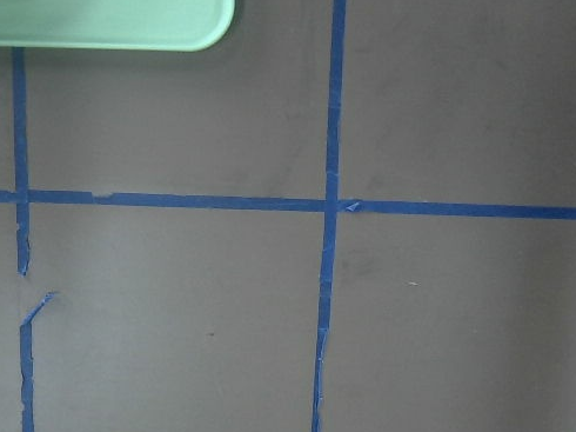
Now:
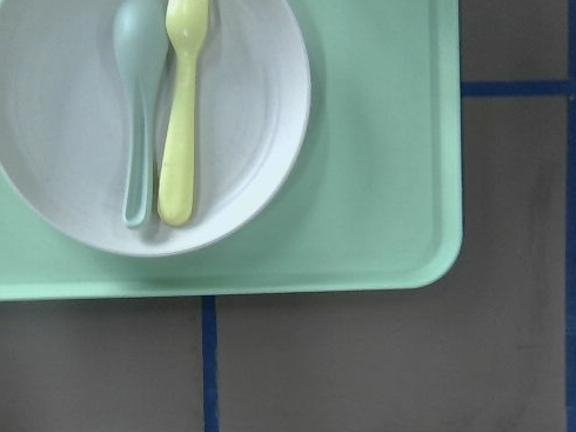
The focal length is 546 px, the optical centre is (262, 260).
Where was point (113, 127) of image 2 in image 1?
out of view
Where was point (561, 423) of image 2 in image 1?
[321, 184]
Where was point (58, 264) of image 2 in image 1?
out of view
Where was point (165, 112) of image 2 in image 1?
out of view
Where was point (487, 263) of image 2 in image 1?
[262, 38]
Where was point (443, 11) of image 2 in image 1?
out of view
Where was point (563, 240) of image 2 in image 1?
[329, 22]
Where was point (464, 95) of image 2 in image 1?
out of view
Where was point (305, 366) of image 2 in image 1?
[102, 121]
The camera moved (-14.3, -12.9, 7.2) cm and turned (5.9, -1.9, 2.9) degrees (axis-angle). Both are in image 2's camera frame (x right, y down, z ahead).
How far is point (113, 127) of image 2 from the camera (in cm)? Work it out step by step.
Match in image 1: out of view, so can't triangulate
Depth: about 35.3 cm
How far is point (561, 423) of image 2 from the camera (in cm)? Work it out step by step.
Match in image 1: (321, 184)
Lens distortion: small
Corrected for the turn = (321, 184) rotated by (-5.9, 1.9, -2.9) degrees = (336, 237)
Shift in x = 336 - 561 = -225 px
Pixels from centre = 336 - 262 = 74 px
Depth = (focal length * move right - pixels from centre * move ahead) / shift = (546 * (-14.3) - 74 * 7.2) / (-225) = (-7807.8 - 532.8) / (-225) = -8340.6 / (-225) = 37.1 cm
